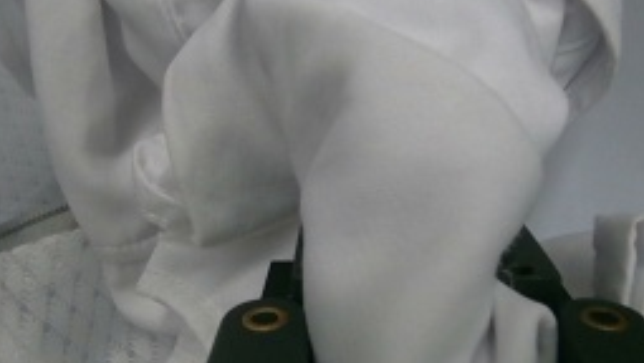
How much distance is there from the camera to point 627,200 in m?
0.174

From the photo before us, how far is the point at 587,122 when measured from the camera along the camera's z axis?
0.187 metres

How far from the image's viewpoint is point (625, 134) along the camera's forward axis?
0.185m

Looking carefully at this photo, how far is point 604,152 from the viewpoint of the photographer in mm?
182

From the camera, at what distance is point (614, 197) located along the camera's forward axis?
6.88 inches
